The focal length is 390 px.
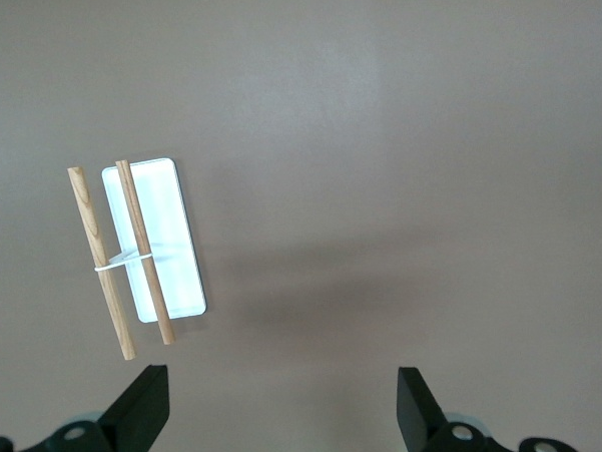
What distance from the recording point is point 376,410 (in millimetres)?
630

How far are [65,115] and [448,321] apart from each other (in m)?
0.640

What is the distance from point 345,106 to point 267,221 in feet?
0.647

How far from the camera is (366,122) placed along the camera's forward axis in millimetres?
542

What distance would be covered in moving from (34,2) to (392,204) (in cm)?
55.8

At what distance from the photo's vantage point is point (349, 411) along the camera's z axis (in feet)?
2.074

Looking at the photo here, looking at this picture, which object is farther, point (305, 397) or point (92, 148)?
point (305, 397)

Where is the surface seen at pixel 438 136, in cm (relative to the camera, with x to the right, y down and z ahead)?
(19.4, -12.6, 54.3)

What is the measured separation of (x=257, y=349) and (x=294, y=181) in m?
0.270

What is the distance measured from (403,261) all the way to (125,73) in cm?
47.7

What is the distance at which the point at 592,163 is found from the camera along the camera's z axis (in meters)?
0.544

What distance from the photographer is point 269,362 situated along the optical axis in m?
0.618

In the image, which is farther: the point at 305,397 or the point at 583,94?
the point at 305,397

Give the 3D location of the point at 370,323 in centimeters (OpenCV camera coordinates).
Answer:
(10.8, 15.1, 60.1)

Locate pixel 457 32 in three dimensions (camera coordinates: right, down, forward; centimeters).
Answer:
(21.1, -26.1, 51.6)

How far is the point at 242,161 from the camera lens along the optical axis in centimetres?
55.8

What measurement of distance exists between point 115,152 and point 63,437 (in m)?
0.525

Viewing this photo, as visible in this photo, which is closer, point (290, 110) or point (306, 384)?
point (290, 110)

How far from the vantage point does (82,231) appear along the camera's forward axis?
1.916ft

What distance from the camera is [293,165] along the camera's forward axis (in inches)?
21.93

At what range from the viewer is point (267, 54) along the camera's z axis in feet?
1.735
